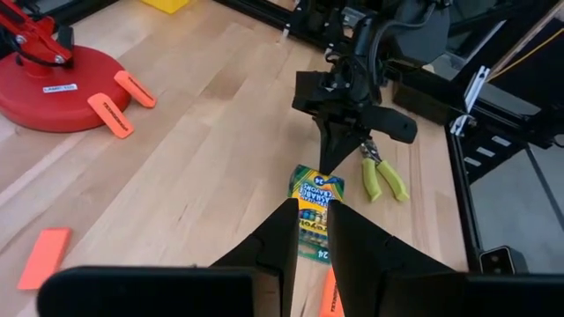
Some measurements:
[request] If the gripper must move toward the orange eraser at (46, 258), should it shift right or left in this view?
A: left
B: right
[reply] A
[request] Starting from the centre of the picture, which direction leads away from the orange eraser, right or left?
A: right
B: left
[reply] A
